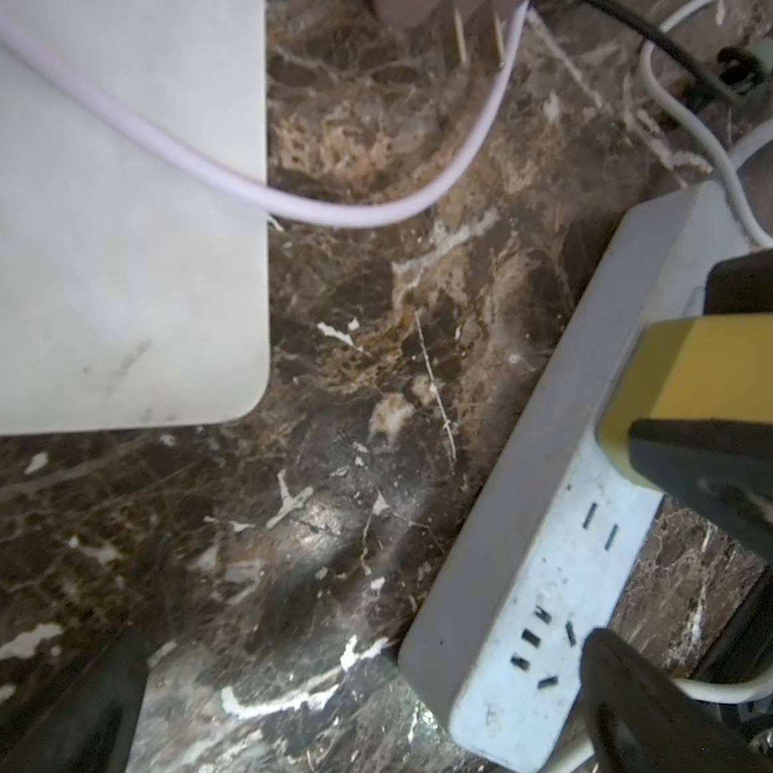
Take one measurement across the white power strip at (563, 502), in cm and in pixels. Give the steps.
Physical size ≈ 16.9 cm
Edges: (457, 742), (706, 182)
Size in the image = √((706 − 457)² + (742 − 182)²) = 613 px
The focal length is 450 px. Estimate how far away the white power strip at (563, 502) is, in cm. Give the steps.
Depth = focal length × physical size / size in the image = 450 × 16.9 / 613 = 12.4 cm
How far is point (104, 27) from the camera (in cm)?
7.6
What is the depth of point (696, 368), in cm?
11.1
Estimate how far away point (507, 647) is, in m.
0.114
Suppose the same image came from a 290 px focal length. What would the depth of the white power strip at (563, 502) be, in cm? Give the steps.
Depth = focal length × physical size / size in the image = 290 × 16.9 / 613 = 8.0 cm
